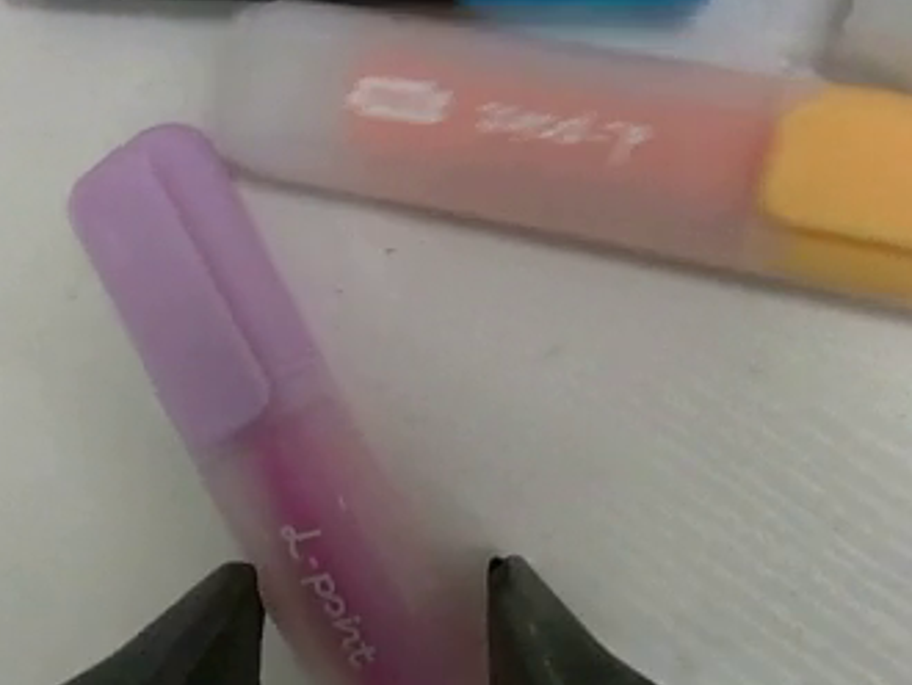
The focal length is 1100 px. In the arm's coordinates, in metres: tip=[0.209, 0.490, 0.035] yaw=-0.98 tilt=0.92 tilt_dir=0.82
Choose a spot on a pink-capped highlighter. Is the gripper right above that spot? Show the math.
Pink-capped highlighter: pixel (382, 617)
Where the gripper would land: (376, 585)
Error right in the picture ≈ 0.001 m
Error up in the picture ≈ -0.004 m
Picture right, in the arm's axes = (cos(yaw), sin(yaw)) = (cos(-0.98), sin(-0.98)) = (0.557, -0.830)
Picture up, in the arm's axes = (-sin(yaw), cos(yaw)) = (0.830, 0.557)
Move = error right × picture right + error up × picture up = 0.001 × (0.557, -0.830) + (-0.004) × (0.830, 0.557) = (-0.003, -0.003) m
Target = tip + move = (0.209, 0.490) + (-0.003, -0.003) = (0.206, 0.487) m
Length of the move = √((-0.003)² + (-0.003)²) = 0.004 m
Lined up (within 0.02 m)? 0.004 < 0.02, so yes
